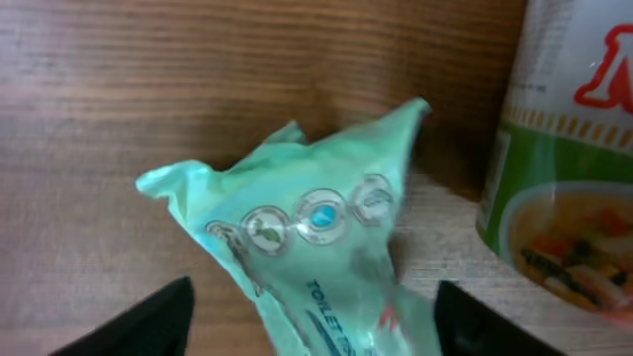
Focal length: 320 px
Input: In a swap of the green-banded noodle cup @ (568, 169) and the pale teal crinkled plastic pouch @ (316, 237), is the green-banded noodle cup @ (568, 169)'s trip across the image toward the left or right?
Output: Left.
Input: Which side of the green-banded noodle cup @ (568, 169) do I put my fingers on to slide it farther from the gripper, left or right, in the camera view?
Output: Left.
